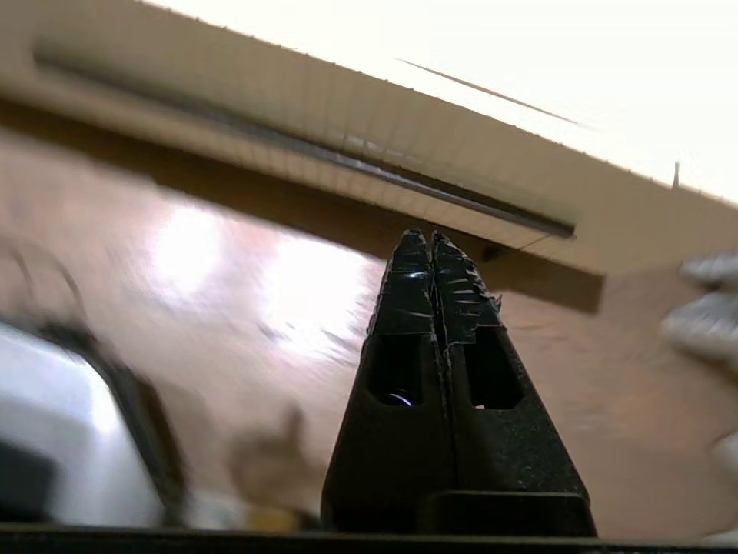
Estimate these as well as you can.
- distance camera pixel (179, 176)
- That's 78.1 centimeters.
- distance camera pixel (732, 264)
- That's 77.8 centimeters.
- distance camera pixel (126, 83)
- That's 51.0 centimeters.
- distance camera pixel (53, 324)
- That's 73.3 centimeters.
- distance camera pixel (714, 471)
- That's 84.4 centimeters.
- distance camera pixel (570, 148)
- That's 39.0 centimeters.
